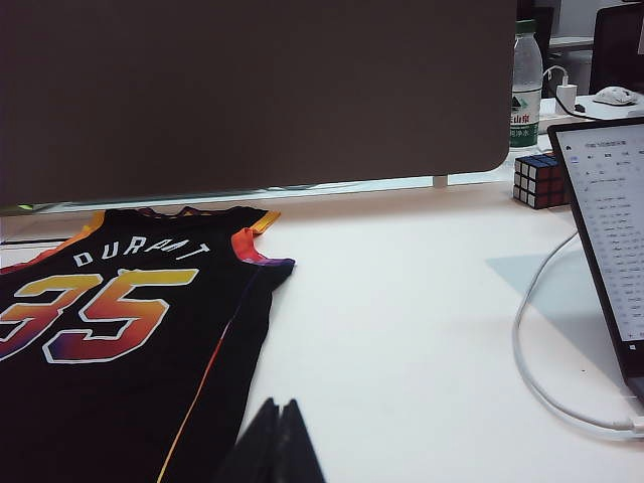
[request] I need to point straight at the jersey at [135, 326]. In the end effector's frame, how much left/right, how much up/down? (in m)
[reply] left: 0.185 m and down: 0.225 m
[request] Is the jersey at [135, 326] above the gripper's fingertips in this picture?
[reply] yes
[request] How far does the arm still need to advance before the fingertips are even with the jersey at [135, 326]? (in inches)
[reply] roughly 10.7 in
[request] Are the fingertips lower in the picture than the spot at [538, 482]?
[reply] no
